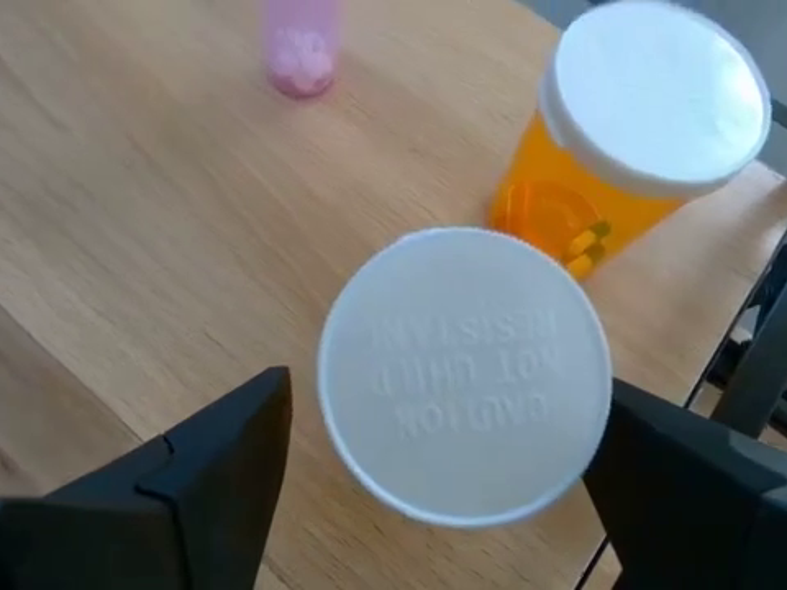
**If the wrist camera were rolled a half turn about its viewing axis before the shot, which side of the white cap at (466, 359) would the pink bottle at (302, 25) appear on, right or left?
A: right B: left**
A: right

**If the white cap at (466, 359) tows the pink bottle at (302, 25) behind it, which way is the pair heading in the image, right or left?
A: left B: right**
B: right

**If the camera faces along -z, as in OpenGL, which would have the larger z coordinate, the pink bottle at (302, 25) or the white cap at (466, 359)?
A: the pink bottle B: the white cap**
B: the white cap

**A list sorted from nearest to farthest from the camera puts the pink bottle at (302, 25) before the white cap at (466, 359). Is that order wrong or correct?
A: wrong B: correct**
A: wrong

